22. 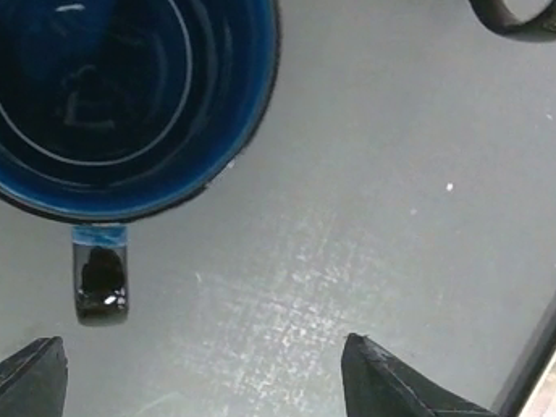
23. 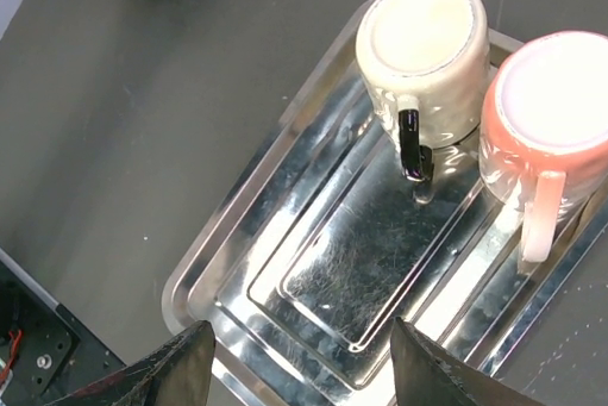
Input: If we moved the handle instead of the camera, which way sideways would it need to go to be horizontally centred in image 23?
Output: left
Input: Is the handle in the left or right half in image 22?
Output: left
